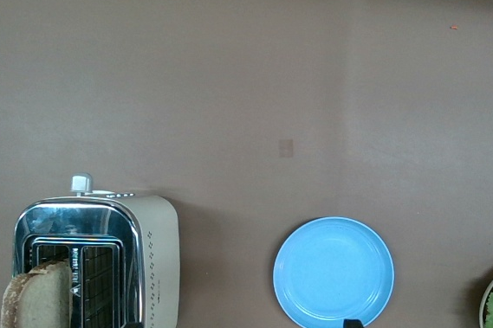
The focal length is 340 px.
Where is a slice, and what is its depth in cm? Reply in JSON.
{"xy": [37, 295], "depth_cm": 37.0}
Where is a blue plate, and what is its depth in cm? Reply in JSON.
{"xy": [334, 273], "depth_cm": 56.8}
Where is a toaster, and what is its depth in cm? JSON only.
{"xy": [119, 239], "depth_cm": 38.9}
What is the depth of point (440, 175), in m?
0.565
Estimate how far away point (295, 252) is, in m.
0.565
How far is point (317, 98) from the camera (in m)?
0.559
